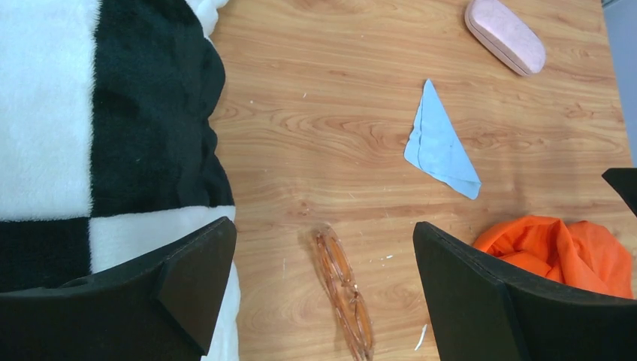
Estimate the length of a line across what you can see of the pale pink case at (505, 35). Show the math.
Physical size ≈ 6.6 cm
Edge pixels: (491, 52), (520, 19)
Size in the image = √((520 - 491)² + (52 - 19)²) = 44 px
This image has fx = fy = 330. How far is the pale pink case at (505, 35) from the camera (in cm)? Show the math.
Depth = focal length × physical size / size in the image = 330 × 6.6 / 44 = 49.5 cm
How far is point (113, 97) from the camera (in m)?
0.156
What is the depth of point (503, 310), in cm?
7.3
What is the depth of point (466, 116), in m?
0.480
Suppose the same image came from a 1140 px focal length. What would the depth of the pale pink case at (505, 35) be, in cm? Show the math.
Depth = focal length × physical size / size in the image = 1140 × 6.6 / 44 = 171.0 cm
